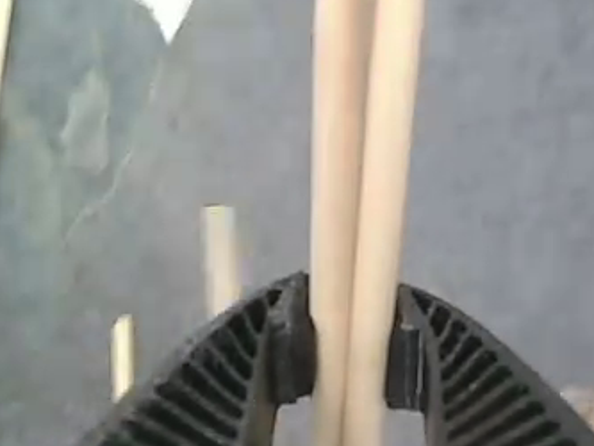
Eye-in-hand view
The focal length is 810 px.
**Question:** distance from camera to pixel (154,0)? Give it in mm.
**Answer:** 334

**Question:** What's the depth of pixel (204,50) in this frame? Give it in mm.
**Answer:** 333

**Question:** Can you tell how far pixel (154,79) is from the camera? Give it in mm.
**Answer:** 326

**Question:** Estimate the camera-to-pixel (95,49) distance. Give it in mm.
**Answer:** 324

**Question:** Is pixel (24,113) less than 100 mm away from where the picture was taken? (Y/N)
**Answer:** N.

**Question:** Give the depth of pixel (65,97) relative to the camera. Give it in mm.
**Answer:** 317

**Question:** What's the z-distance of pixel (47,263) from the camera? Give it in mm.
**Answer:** 303

